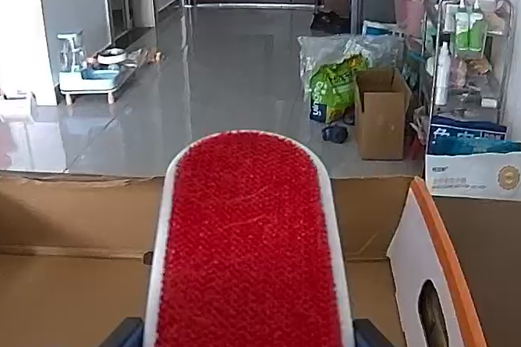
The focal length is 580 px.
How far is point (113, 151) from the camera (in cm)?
238.5
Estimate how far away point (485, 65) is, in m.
1.751
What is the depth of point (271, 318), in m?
0.132
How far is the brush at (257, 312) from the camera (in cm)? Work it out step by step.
Actual span ≈ 4.8 cm
Opposite edges: (145, 312), (351, 312)
Span in the image = 351 − 145 = 206 px
Distance from the camera = focal length × actual span ÷ span in the image = 580 × 4.8 ÷ 206 = 13.5 cm
